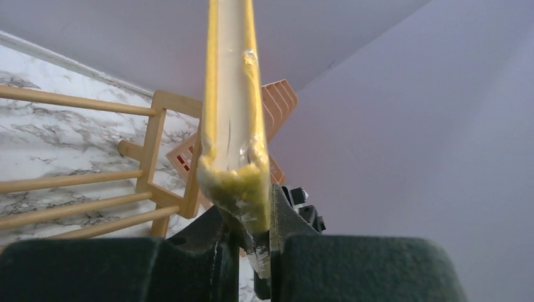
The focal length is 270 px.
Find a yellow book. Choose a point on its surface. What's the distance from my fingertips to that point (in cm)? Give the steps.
Where the fingertips would meet: pixel (256, 188), depth: about 14.9 cm
Yellow book: pixel (232, 172), depth: about 6.1 cm
Ahead = object depth - fingertip depth = 6.1 - 14.9 = -8.8 cm
Right of the fingertips: about -0.1 cm
Down from the fingertips: about -1.5 cm
Straight-line distance = sqrt(ahead^2 + right^2 + down^2) = sqrt((-8.8)^2 + (-0.1)^2 + (-1.5)^2) = 8.9 cm
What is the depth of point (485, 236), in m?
0.666
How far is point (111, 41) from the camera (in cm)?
57.3
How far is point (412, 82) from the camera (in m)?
0.803
